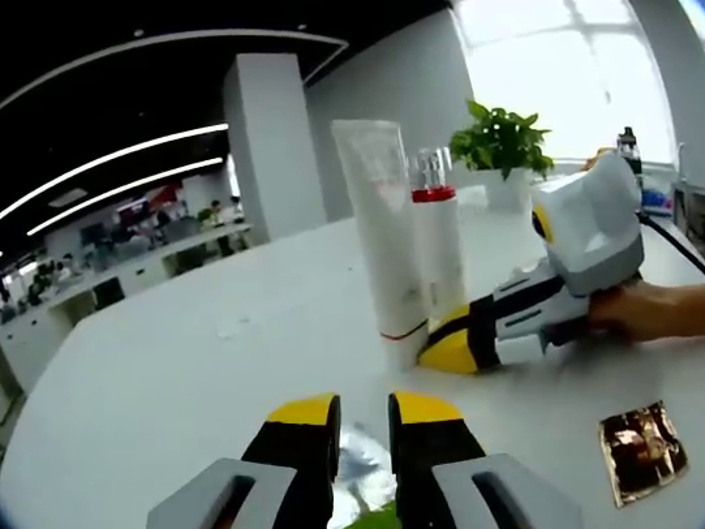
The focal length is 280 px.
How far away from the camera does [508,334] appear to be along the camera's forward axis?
5.91 inches

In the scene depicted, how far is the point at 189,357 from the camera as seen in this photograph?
0.918 ft

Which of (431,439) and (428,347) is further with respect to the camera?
(428,347)

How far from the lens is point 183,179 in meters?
4.208

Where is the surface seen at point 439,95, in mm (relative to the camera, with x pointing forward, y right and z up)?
(2136, 802, 1573)

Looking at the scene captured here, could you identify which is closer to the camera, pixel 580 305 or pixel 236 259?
pixel 580 305

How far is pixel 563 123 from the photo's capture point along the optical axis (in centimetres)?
144.7

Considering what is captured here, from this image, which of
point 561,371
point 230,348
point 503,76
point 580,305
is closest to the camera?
point 580,305

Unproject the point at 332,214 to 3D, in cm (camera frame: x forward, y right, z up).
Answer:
(395.6, -28.3, 72.4)

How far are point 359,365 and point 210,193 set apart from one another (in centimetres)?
526.8

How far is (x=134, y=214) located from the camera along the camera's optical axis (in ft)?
11.623

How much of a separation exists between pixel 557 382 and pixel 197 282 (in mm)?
735

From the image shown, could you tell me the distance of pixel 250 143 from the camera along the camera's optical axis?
234.5 centimetres

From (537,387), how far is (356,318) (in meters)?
0.208

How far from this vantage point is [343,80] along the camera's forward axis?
2950 millimetres

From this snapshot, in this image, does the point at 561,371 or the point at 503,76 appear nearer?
the point at 561,371

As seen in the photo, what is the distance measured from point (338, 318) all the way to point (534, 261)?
0.303 m

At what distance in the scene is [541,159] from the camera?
0.700 meters

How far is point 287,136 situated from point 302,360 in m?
2.764

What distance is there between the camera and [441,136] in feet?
7.554

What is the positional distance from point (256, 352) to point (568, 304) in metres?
0.287

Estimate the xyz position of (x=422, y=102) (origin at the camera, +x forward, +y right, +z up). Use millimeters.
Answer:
(2304, 677, 1585)

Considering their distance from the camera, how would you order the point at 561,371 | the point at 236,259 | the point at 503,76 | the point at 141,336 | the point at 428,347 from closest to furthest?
the point at 561,371 → the point at 428,347 → the point at 141,336 → the point at 236,259 → the point at 503,76
